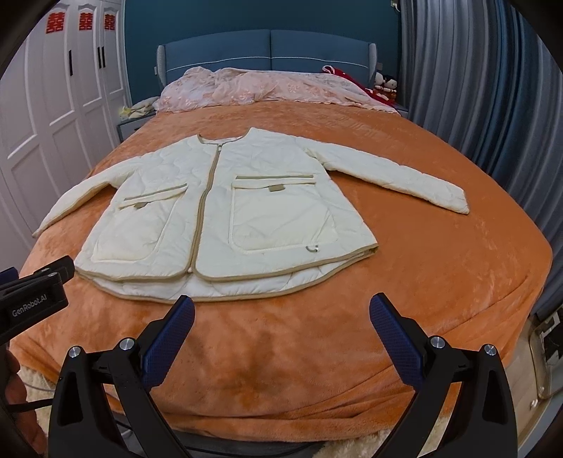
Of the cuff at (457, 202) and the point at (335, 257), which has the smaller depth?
the point at (335, 257)
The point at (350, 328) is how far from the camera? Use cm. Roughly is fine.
23 centimeters
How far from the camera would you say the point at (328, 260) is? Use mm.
283 millimeters
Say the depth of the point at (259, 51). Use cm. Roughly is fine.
132 centimeters
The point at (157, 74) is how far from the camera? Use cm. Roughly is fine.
133 centimeters
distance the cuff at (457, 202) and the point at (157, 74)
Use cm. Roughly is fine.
228 centimeters
